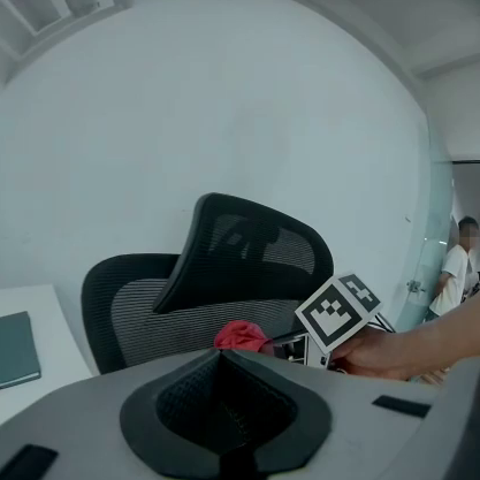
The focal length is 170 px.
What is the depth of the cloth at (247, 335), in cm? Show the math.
True span ≈ 8.7 cm
Edge pixels: (218, 333), (268, 337)
Apparent span = sqrt((268 - 218)^2 + (337 - 333)^2) = 50 px
Distance = focal length * true span / apparent span = 170 * 8.7 / 50 = 29.6 cm
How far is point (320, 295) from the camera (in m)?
0.177
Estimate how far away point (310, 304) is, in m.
0.185
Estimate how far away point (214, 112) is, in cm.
48.0
